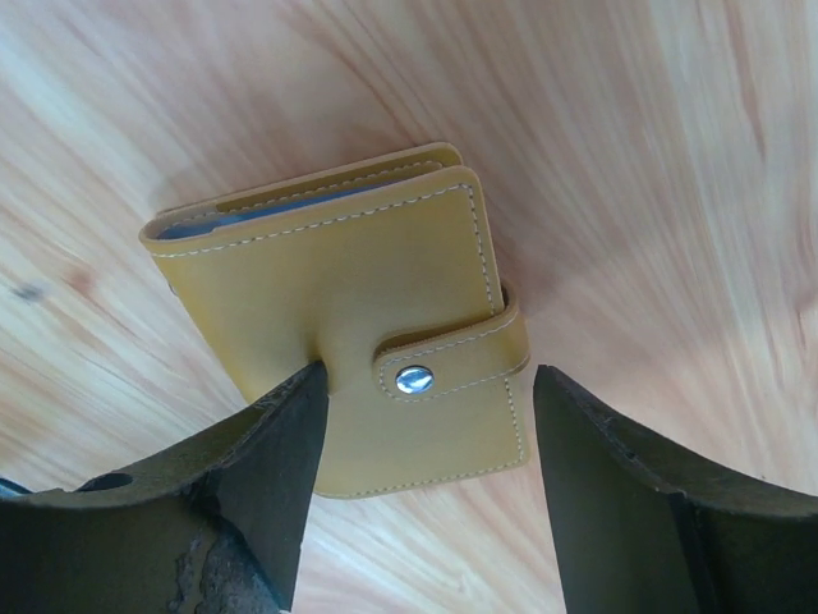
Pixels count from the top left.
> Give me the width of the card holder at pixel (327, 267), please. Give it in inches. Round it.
~3 inches.
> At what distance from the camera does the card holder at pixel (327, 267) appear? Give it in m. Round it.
~0.12 metres.
